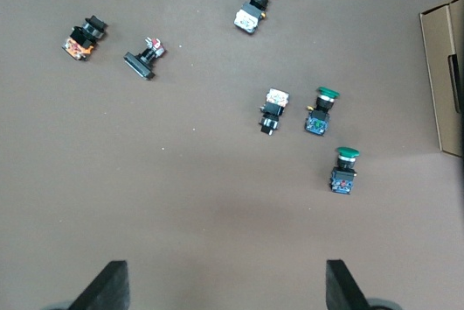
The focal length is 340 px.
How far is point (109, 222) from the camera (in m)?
0.645
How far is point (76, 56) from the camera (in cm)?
57.2
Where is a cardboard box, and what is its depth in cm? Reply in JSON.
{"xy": [442, 23], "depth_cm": 51.0}
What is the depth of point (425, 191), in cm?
61.4
